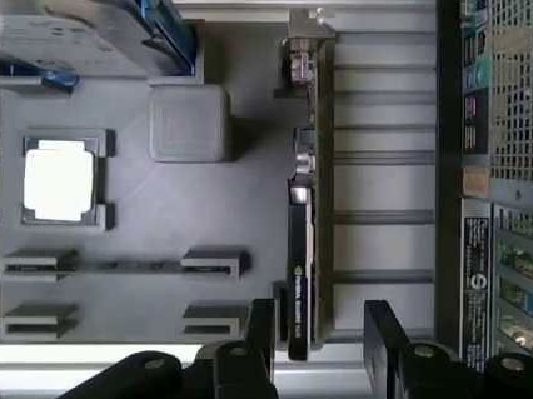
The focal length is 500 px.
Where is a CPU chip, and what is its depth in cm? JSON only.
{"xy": [58, 180], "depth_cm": 30.2}
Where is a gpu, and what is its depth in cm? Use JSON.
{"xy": [307, 220], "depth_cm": 24.5}
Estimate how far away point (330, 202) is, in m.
0.32
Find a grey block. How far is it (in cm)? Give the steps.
Location: (188, 123)
Edge pixels: (149, 123), (228, 123)
Size in the image = 228 - 149 = 79 px
True size ≈ 2.9 cm
Depth = focal length × true size / size in the image = 500 × 2.9 / 79 = 18.4 cm
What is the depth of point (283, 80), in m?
0.32
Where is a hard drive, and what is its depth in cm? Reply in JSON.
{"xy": [24, 8], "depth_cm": 18.6}
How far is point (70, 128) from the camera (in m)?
0.32
